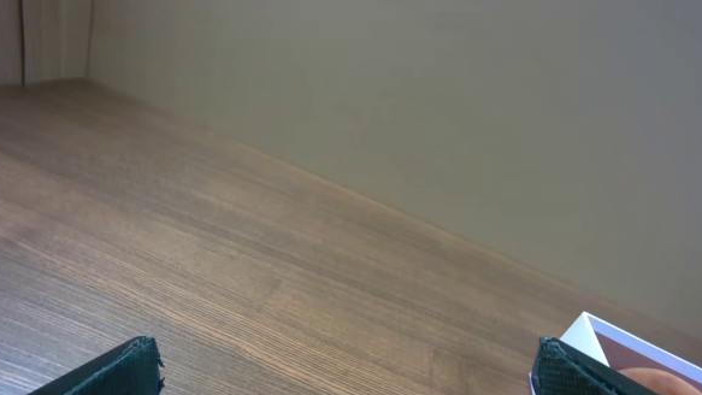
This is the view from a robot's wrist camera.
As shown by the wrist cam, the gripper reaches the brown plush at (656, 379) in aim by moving down.
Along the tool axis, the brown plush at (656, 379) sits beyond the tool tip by 16.4 centimeters.
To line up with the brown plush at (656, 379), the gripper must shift right.
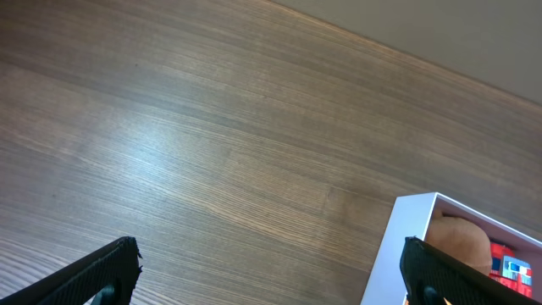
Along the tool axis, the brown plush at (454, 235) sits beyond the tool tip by 19.6 centimeters.
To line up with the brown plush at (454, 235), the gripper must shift right.
